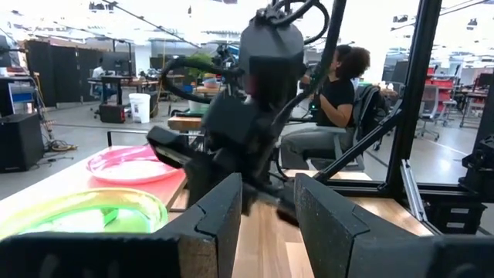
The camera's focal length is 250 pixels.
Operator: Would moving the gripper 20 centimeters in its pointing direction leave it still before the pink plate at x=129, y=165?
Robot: yep
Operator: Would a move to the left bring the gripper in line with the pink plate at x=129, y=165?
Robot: yep
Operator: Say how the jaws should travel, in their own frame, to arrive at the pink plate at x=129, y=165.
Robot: left 21.5 centimeters, down 12.9 centimeters, forward 28.7 centimeters
